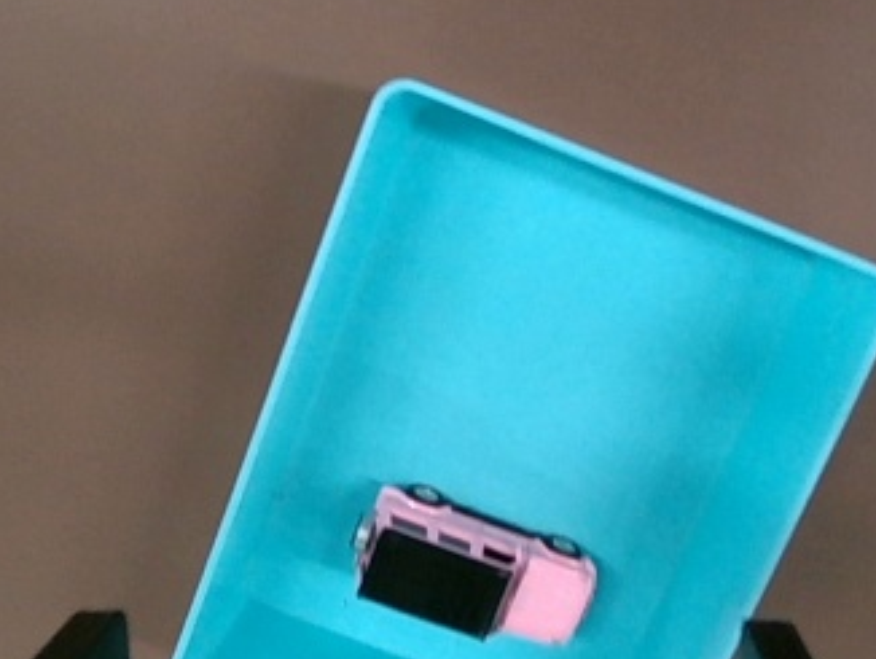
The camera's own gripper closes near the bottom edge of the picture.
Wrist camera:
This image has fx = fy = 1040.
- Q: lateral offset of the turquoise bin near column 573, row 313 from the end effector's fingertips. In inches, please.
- Right 1.8 in
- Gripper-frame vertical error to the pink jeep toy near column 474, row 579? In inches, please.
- Down 5.6 in
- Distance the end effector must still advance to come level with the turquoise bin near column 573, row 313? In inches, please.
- 15.0 in
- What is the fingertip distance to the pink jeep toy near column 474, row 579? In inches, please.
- 14.9 in
